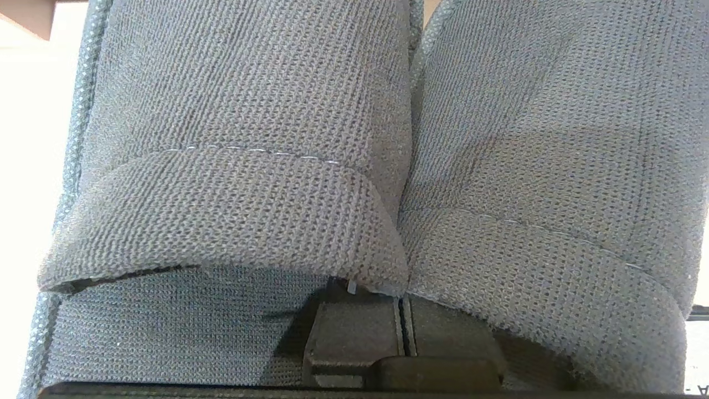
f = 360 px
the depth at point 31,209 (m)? About 0.663 meters.
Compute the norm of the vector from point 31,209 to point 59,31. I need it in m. About 0.328 meters.
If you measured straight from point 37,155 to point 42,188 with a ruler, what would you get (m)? About 0.065 meters.
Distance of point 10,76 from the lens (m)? About 0.687 meters.
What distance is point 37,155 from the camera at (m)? About 0.671 meters.
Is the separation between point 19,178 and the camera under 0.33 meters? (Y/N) N.
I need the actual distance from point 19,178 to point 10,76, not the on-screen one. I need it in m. About 0.202 meters.
